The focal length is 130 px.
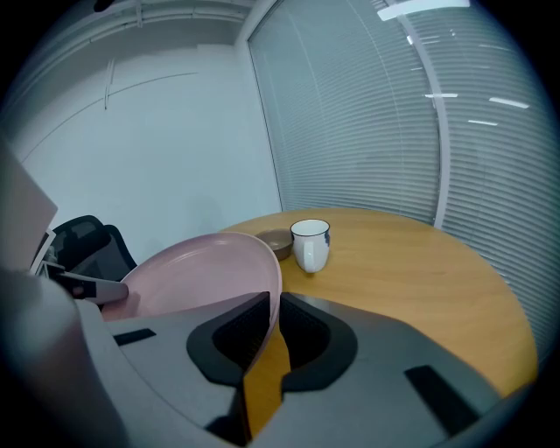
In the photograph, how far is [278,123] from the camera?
32.33 inches

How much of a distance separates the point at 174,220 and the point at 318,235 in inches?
46.81

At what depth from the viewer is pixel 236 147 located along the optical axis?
0.941 m

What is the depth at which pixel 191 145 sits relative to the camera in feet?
2.735

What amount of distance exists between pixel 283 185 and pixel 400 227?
865 millimetres

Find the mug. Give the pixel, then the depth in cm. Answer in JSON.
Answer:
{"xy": [310, 243], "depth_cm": 21.1}

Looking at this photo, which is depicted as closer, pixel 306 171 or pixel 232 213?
pixel 306 171

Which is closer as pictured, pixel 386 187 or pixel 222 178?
pixel 386 187

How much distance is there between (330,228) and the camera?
39.3 centimetres

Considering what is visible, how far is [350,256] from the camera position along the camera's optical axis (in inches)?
10.29

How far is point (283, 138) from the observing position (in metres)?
0.849

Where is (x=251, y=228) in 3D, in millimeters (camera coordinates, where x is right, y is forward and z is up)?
(-109, 494, -13)

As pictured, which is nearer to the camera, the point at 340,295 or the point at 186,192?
the point at 340,295

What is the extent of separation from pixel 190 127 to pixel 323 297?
1.337 m

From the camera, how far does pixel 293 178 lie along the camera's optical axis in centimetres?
92.3

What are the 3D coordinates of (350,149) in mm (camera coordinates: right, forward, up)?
(328, 524, 356)

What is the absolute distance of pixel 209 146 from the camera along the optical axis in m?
0.885

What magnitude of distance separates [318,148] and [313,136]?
0.077 m
